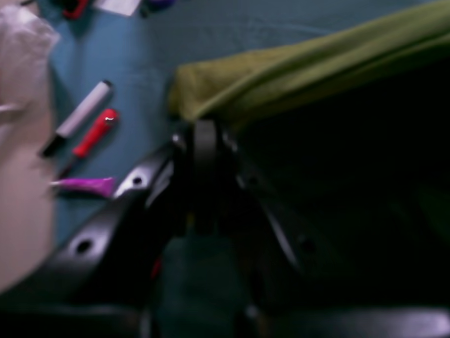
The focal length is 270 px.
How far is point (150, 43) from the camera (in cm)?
40.7
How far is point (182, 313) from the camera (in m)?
0.268
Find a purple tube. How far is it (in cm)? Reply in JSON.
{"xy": [96, 186], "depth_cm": 33.1}
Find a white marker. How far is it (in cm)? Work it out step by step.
Pixel: (70, 125)
Endpoints: (42, 156), (109, 82)
Size in the image = √((109 - 42)² + (156 - 82)²) = 100 px
True size ≈ 13.8 cm
Distance from the camera = focal length · true size / size in the image = 270 · 13.8 / 100 = 37.3 cm
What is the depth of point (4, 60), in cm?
39.6
